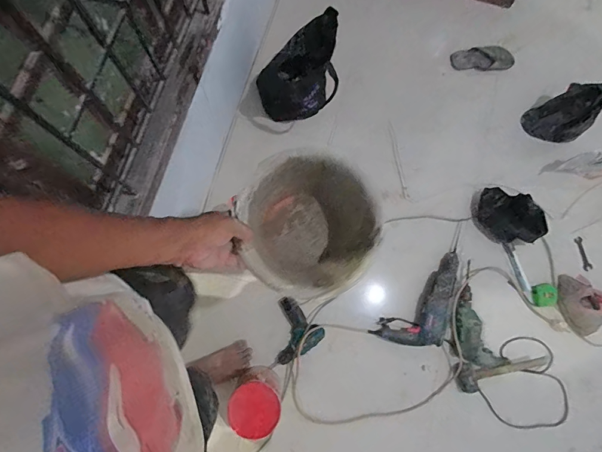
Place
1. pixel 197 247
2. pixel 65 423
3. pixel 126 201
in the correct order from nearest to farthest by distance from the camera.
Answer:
pixel 65 423
pixel 197 247
pixel 126 201

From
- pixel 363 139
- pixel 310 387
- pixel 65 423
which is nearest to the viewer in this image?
pixel 65 423

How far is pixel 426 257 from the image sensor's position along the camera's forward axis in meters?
1.37

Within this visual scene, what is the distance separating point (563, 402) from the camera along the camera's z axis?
4.421 feet

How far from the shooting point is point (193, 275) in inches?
50.97

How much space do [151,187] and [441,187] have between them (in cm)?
107.5

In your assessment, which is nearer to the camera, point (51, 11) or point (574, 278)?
point (51, 11)

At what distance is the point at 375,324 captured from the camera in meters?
1.33

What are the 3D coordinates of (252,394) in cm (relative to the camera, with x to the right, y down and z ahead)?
(-14.1, 49.4, 109.7)

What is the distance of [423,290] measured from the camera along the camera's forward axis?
1.34 m

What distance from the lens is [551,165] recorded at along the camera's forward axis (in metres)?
1.48

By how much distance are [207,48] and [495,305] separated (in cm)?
130.1

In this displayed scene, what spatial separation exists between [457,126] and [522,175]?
32.8cm

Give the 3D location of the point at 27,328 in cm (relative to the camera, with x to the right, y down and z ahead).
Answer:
(-15.8, 5.9, 21.6)

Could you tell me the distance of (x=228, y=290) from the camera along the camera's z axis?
4.325 ft

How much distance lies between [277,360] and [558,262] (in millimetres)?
1109

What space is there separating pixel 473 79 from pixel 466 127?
0.654 ft

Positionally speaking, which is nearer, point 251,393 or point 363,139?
point 251,393

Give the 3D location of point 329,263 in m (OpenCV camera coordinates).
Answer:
(0.059, 0.077, 0.759)

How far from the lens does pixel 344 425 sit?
1.30 meters

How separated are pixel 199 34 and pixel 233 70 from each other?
0.48 m

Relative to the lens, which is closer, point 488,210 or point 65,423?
point 65,423

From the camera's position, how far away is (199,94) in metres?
1.37
